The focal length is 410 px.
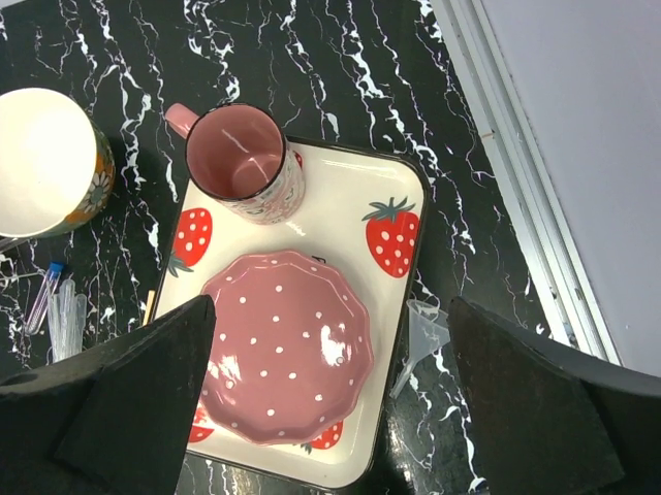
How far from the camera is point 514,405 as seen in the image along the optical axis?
94mm

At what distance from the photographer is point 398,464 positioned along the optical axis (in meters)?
0.416

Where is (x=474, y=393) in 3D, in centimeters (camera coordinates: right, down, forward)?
(4.2, 4.3, 12.1)

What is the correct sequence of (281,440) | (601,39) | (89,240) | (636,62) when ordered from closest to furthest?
(636,62) → (601,39) → (281,440) → (89,240)

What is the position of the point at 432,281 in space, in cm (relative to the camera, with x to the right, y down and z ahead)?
(10.4, 3.1, 43.2)

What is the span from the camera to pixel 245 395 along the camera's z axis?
1.381 feet

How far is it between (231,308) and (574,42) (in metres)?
0.414

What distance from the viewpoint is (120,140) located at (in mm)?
477

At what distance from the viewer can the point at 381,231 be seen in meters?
0.438

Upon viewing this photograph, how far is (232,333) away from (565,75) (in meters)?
0.418

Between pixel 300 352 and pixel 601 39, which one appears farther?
pixel 300 352

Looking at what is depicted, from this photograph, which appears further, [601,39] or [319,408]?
[319,408]

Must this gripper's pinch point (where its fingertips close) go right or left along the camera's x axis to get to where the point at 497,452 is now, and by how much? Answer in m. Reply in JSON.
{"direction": "right", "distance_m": 0.044}

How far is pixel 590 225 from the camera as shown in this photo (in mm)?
420

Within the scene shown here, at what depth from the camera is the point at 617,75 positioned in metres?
0.324

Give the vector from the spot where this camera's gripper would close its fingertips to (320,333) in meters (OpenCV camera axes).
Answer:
(-0.013, 0.066, 0.273)

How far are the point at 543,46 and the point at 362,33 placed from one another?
0.645ft

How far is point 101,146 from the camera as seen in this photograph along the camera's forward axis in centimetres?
40.8

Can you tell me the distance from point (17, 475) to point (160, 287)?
0.404 metres

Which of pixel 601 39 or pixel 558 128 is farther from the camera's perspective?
pixel 558 128

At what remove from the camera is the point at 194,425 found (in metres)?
0.431

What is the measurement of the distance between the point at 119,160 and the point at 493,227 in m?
0.435

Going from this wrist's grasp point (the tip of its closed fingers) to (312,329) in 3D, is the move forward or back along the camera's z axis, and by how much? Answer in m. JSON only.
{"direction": "forward", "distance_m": 0.274}

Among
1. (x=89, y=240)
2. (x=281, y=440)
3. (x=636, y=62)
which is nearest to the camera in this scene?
(x=636, y=62)

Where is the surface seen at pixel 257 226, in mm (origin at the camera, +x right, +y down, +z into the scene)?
(-85, -28, 450)

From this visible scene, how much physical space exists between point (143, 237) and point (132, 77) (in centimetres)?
19.7

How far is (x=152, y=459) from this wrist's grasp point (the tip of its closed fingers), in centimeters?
7.4
